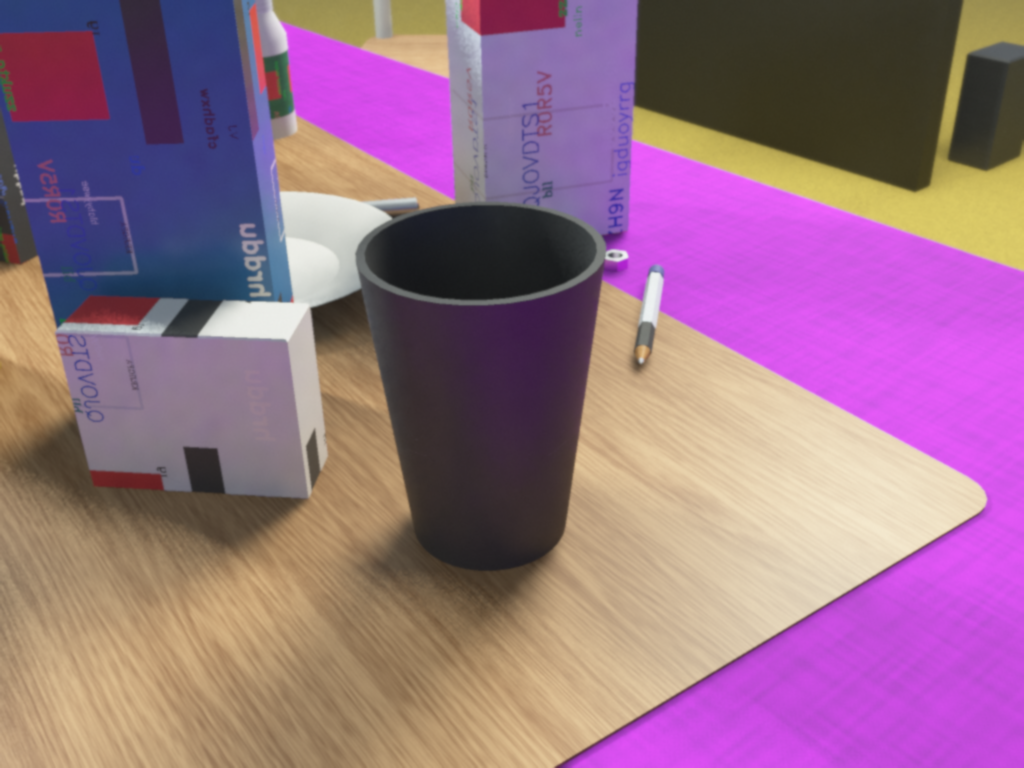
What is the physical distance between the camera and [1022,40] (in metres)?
3.60

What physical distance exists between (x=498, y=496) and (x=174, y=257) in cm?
16.3

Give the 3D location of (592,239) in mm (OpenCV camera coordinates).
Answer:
(27, -48, 375)

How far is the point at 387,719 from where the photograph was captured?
1.127 ft

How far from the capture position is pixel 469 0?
1.903 ft

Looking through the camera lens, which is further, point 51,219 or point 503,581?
point 51,219

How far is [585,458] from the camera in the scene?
461 mm

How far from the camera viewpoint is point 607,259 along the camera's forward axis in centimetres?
61.3

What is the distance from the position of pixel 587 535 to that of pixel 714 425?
0.09m

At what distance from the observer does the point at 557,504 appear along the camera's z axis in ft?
1.31

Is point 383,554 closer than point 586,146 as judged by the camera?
Yes

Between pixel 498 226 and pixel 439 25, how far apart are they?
3.70m

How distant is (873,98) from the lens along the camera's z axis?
2502mm

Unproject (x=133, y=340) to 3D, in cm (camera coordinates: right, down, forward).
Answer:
(-13.7, -1.6, 41.1)

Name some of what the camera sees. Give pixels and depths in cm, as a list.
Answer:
- cup [484,369]: 34.8 cm
- nut [616,261]: 61.1 cm

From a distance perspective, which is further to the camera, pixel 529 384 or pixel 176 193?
pixel 176 193

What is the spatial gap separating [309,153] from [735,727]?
555 millimetres

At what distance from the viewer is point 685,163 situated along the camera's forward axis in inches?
29.84
